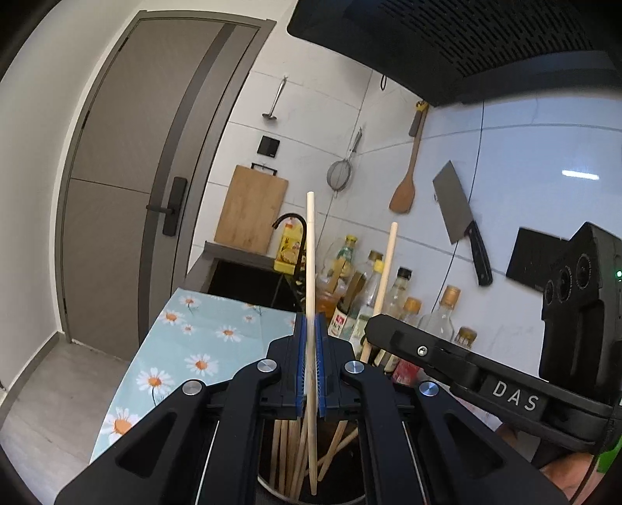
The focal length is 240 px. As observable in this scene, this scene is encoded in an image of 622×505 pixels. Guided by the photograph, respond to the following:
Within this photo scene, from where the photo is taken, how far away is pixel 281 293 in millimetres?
1051

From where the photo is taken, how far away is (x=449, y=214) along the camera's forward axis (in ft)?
1.472

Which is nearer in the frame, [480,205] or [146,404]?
[146,404]

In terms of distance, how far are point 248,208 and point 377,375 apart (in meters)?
1.053

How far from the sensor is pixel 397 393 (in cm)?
7.0

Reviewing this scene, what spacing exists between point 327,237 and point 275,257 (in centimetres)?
26.8

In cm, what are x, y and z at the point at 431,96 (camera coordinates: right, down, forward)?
(31.3, -43.1, 46.5)

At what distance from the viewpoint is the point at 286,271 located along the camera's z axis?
43.16 inches

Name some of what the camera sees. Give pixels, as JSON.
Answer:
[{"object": "dark round holder", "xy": [272, 488]}, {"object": "pale wooden chopstick", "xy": [310, 253]}]

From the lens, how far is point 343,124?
1056 millimetres

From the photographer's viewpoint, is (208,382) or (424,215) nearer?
(208,382)

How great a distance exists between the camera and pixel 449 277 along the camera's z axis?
42.9 cm

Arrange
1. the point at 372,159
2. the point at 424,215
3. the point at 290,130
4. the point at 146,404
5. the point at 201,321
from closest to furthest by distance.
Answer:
the point at 146,404, the point at 201,321, the point at 424,215, the point at 372,159, the point at 290,130

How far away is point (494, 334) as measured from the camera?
0.987 ft

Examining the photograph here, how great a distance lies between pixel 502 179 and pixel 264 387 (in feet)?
1.620

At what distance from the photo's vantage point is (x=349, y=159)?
1.054 metres

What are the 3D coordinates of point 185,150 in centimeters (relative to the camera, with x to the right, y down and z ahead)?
(-58.9, -50.8, 91.5)

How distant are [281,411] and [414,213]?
0.599 meters
